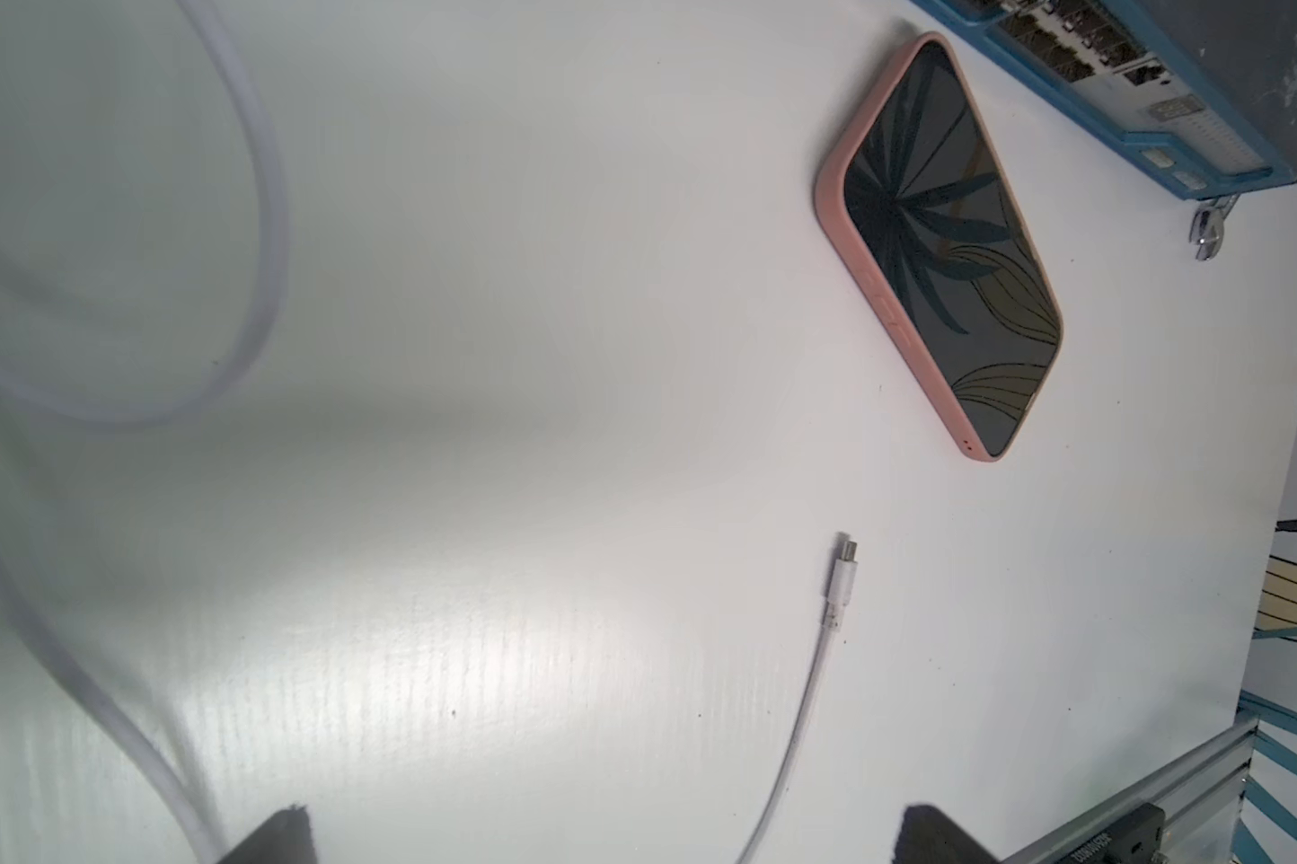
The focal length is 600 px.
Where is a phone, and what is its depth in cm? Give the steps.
Position in the image: (944, 251)
Edges: (867, 91), (1014, 439)
Span in the image = √((1014 − 867)² + (439 − 91)²) = 378 px
Actual span ≈ 15.1 cm
Depth = focal length × actual span / span in the image = 600 × 15.1 / 378 = 24.0 cm
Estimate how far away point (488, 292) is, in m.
0.153
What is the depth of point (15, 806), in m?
0.122
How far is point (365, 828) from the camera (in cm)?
15.8
